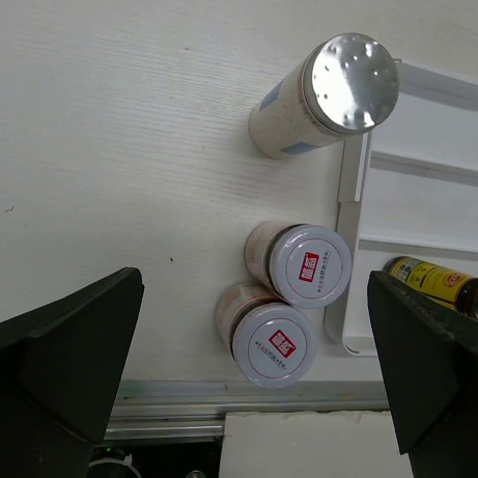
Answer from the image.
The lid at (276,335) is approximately 6.2cm in width.
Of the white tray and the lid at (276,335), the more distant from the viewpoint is the white tray.
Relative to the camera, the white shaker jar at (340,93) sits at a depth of 23.4cm.
